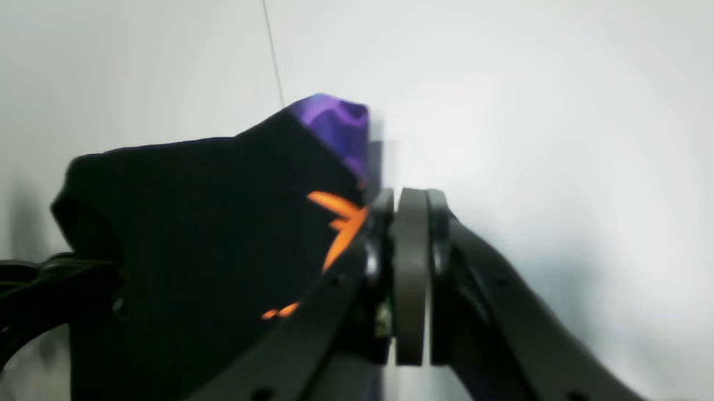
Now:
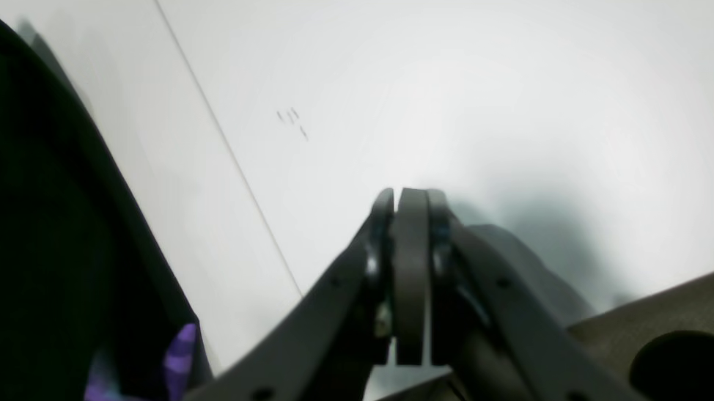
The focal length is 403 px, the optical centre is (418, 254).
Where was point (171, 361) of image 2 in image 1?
out of view
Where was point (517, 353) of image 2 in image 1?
on the gripper
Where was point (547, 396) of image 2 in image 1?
on the gripper
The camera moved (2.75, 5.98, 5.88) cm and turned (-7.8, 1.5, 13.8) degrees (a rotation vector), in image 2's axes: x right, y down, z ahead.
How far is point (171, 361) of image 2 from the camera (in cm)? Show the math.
Same point in image 1: out of view, so can't triangulate
Depth ~ 20.6 cm
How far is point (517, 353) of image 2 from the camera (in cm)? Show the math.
Same point in image 1: it moves with the camera, so can't triangulate
Depth ~ 6.6 cm
